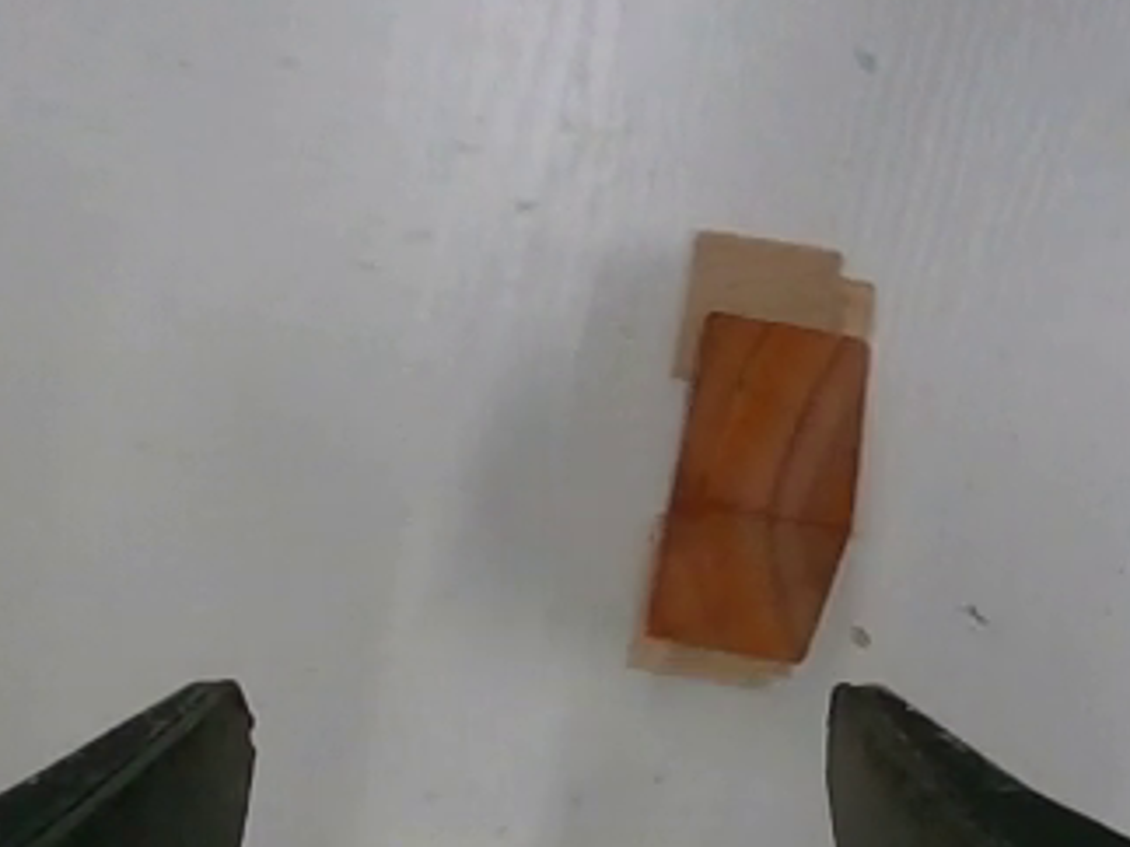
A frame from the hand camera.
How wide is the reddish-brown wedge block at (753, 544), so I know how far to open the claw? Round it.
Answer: Around 3 cm across.
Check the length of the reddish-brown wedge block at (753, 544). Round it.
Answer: Somewhere around 6 cm.
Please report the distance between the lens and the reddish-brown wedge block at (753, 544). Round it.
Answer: 24 cm from the camera.
